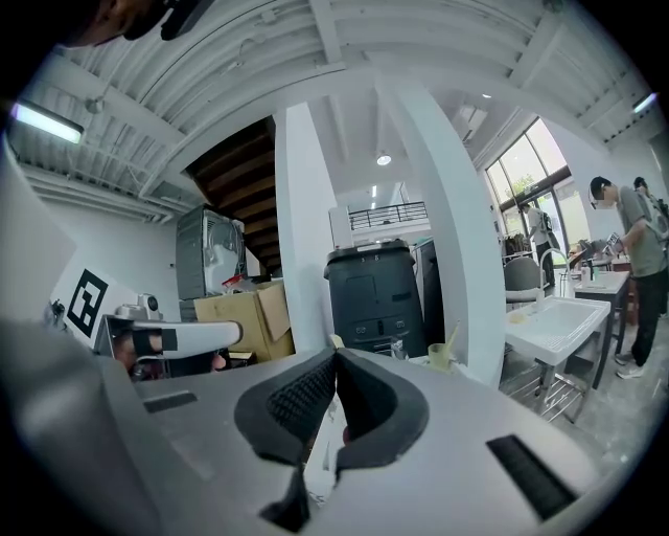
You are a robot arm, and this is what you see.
<question>Can you tell me whether pixel (364, 124) or pixel (464, 201) is closer to the camera?</question>
<answer>Pixel (464, 201)</answer>
<question>How far off is pixel (419, 260) from pixel (464, 201)? A rough figure will do.</question>
<answer>75 cm</answer>
<question>Does the camera see pixel (245, 295) from a shorter distance than pixel (264, 239)? (Y/N)</question>
<answer>Y</answer>
<question>What depth does the camera see pixel (321, 170) at? A rough figure will do.</question>
<answer>222 cm</answer>
<question>Which is further into the scene, pixel (287, 209) or pixel (419, 260)?</question>
<answer>Pixel (419, 260)</answer>
<question>Could you work out the distance between pixel (264, 239) and pixel (245, 295)? A rough figure will do.</question>
<answer>195 cm</answer>
